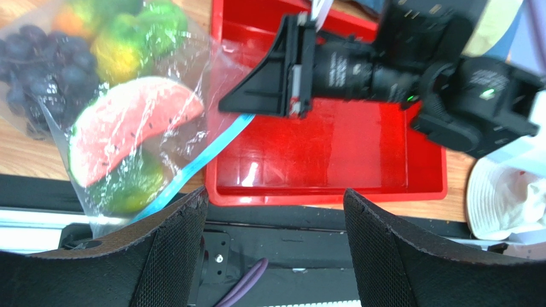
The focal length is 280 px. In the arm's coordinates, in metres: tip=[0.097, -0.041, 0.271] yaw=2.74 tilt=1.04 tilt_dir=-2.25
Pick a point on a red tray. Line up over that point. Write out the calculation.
Red tray: pixel (291, 163)
Spot straight below the gripper: (196, 186)
Offset right in the image: about 0.149 m
Offset up in the image: about 0.037 m
Image right, in the arm's axes = (cos(yaw), sin(yaw)) = (cos(2.74), sin(2.74)) = (-0.920, 0.391)
Image up, in the arm's axes = (-sin(yaw), cos(yaw)) = (-0.391, -0.920)
Move = offset right * image right + offset up * image up = 0.149 * (-0.920, 0.391) + 0.037 * (-0.391, -0.920) = (-0.152, 0.024) m
New position = tip + move = (0.097, -0.041) + (-0.152, 0.024) = (-0.055, -0.017) m
Length of the move = sqrt((-0.152)^2 + 0.024^2) = 0.154 m
Lined up to begin with (within 0.02 m)? 0.154 >= 0.02, so no
